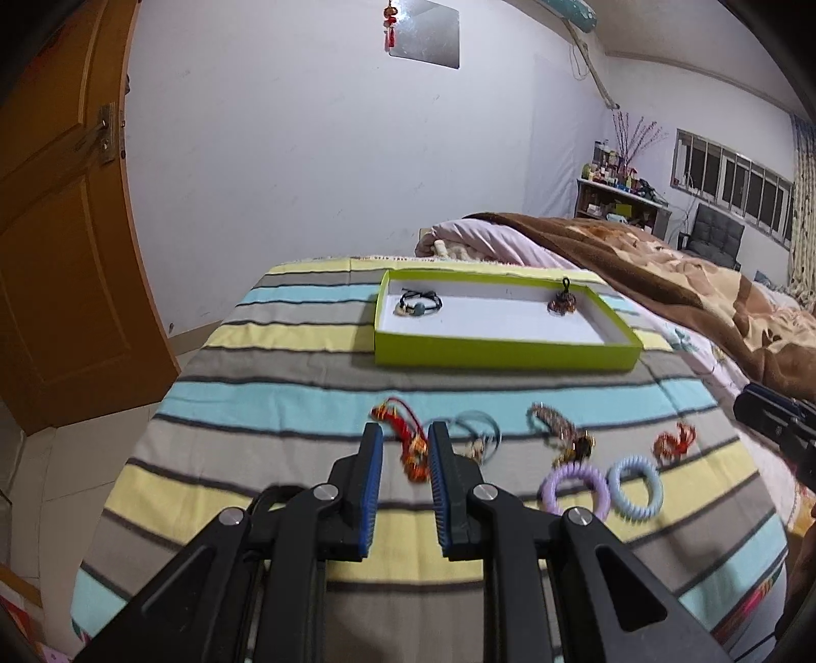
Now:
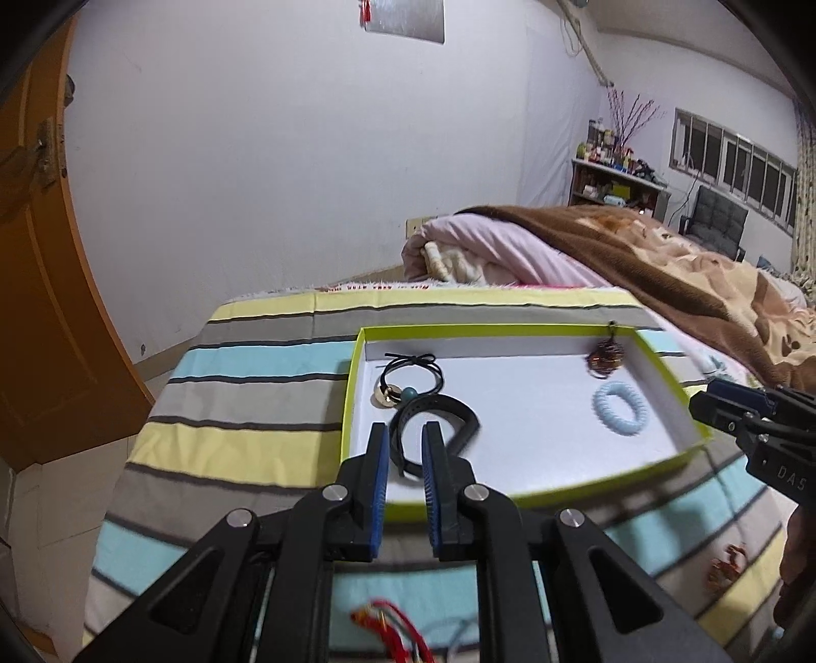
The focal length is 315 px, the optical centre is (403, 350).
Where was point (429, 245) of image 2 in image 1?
[437, 242]
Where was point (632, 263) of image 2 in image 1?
[610, 260]
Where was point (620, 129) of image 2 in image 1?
[624, 150]
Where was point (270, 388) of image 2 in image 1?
[320, 306]
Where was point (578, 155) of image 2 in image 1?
[583, 175]
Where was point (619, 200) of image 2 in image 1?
[621, 218]
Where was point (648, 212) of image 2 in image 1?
[647, 229]
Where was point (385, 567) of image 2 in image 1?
[398, 388]
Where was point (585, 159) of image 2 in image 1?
[590, 179]
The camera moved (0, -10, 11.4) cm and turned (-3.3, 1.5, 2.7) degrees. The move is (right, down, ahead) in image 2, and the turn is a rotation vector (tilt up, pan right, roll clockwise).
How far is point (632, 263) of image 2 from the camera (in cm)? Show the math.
Same point in image 1: (610, 260)
Lens distortion: too large to triangulate
Estimated depth ≈ 52.0 cm
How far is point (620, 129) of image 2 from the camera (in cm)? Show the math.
Same point in image 1: (624, 150)
Lens distortion: too large to triangulate
Estimated depth ≈ 154.9 cm
